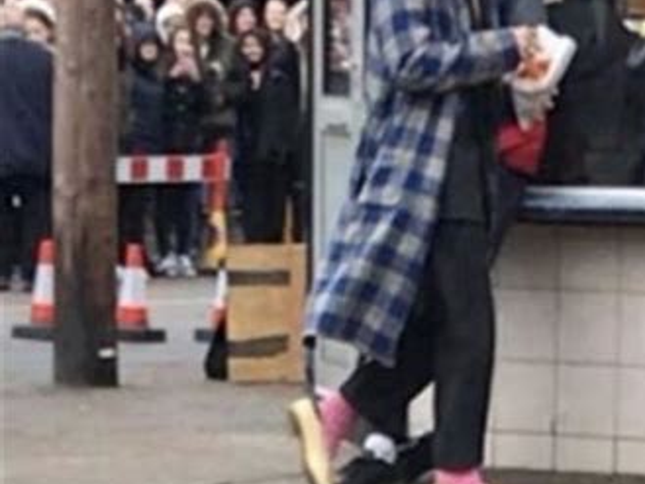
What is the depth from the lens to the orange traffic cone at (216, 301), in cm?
1330.1
